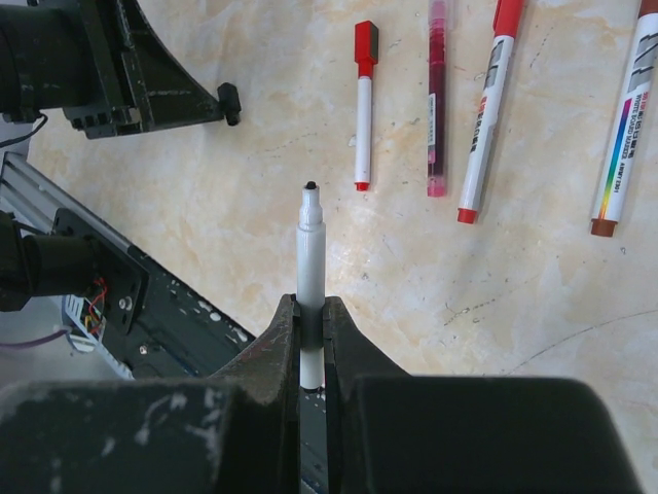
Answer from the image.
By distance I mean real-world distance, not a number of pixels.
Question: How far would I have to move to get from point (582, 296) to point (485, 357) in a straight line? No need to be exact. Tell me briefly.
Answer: Straight line: 58 millimeters.

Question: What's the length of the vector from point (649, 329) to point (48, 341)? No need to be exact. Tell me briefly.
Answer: ~601 millimeters

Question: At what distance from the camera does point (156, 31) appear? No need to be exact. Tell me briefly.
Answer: The depth is 397 millimeters.

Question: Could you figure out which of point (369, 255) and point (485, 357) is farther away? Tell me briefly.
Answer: Probably point (369, 255).

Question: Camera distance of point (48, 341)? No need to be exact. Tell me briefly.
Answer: Estimated at 504 millimeters.

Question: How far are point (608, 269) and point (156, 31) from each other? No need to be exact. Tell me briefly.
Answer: They're about 432 millimeters apart.

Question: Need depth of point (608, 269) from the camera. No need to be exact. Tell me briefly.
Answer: The camera is 191 millimeters from point (608, 269).

